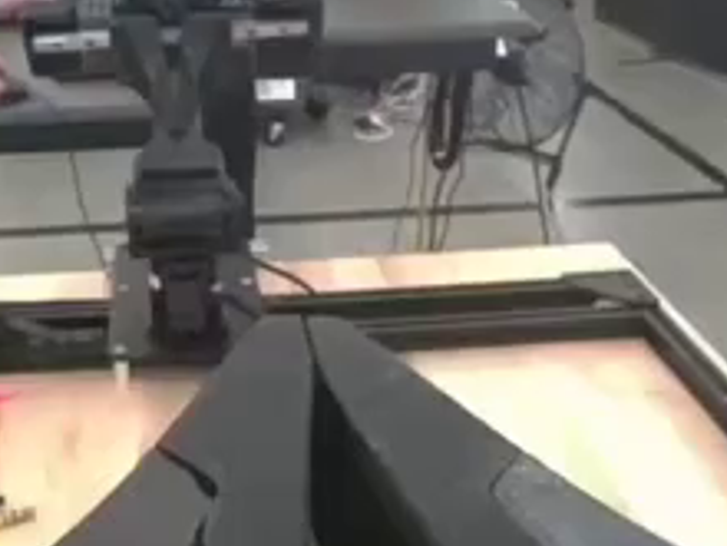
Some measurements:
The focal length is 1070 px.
**Measure the straight-line distance from pixel column 563, row 229 to pixel column 702, row 263.
(A) 0.4 meters
(B) 0.2 meters
(C) 0.1 meters**
(A) 0.4 meters

**Measure the straight-line distance from pixel column 579, row 335 to pixel column 692, row 170.
(A) 1.9 meters
(B) 2.9 meters**
(B) 2.9 meters

**Measure the straight-line distance from pixel column 21, row 190 to pixel column 460, row 335.
(A) 4.5 meters
(B) 2.8 meters
(C) 1.7 meters
(D) 1.1 meters**
(B) 2.8 meters

**Which is closer: pixel column 579, row 335, pixel column 21, row 190?
(A) pixel column 21, row 190
(B) pixel column 579, row 335**
(B) pixel column 579, row 335

**Looking at this photo, what's the depth of pixel column 553, row 150?
(A) 3.7 meters
(B) 2.5 meters
(C) 5.5 meters
(D) 1.7 meters**
(A) 3.7 meters

**Is pixel column 692, row 170 out past 7.9 meters from the camera?
(A) No
(B) Yes**
(A) No

**Of pixel column 702, row 263 and pixel column 460, row 335, which lies nearer to the camera?
(A) pixel column 702, row 263
(B) pixel column 460, row 335**
(B) pixel column 460, row 335

